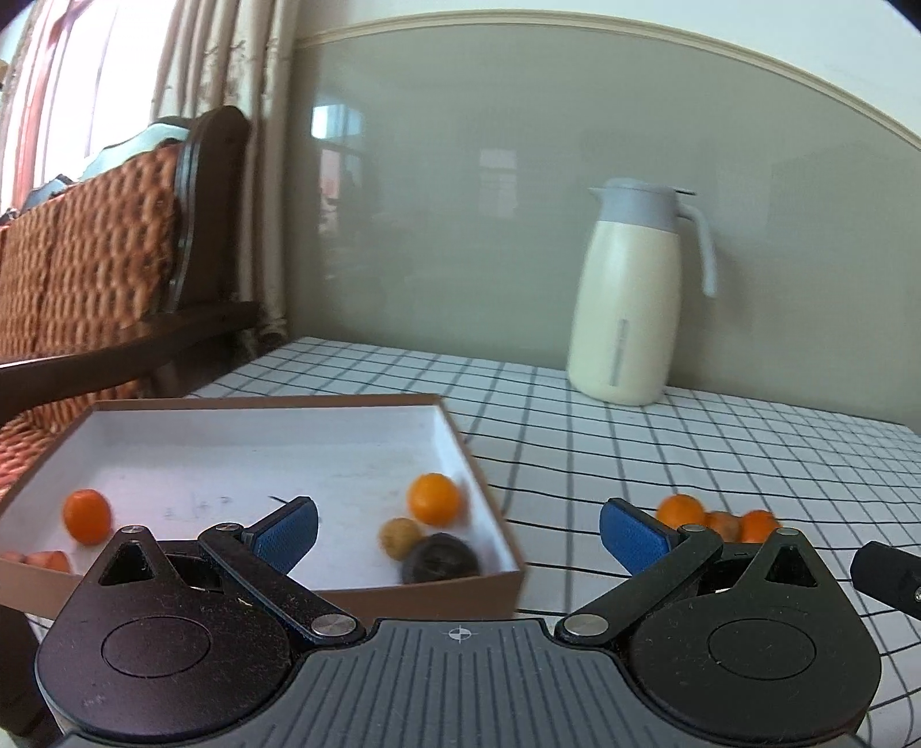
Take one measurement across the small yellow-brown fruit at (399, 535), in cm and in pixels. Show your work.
Actual span ≈ 2.5 cm
Edges: (384, 551), (414, 520)
Span in pixels = √((414 − 384)² + (551 − 520)²) = 43 px
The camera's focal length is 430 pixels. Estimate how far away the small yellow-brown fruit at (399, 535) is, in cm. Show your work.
Depth = focal length × actual span ÷ span in pixels = 430 × 2.5 ÷ 43 = 25.0 cm
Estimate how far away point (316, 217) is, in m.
0.641
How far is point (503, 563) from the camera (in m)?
0.206
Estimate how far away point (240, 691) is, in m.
0.042
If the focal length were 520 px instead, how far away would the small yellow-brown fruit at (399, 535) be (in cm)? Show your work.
Depth = focal length × actual span ÷ span in pixels = 520 × 2.5 ÷ 43 = 30.2 cm
